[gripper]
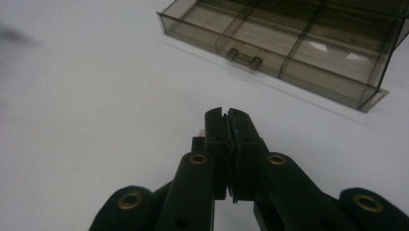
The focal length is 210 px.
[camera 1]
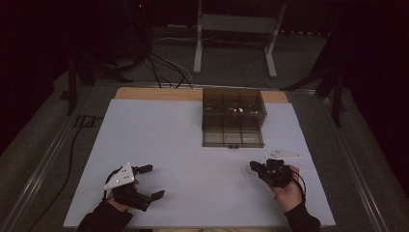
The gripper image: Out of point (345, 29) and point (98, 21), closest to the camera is point (345, 29).
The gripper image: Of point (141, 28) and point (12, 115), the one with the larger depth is point (141, 28).
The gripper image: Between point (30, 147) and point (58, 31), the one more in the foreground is point (30, 147).
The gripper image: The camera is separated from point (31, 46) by 28 cm.
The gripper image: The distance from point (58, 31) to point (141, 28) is 12 cm.
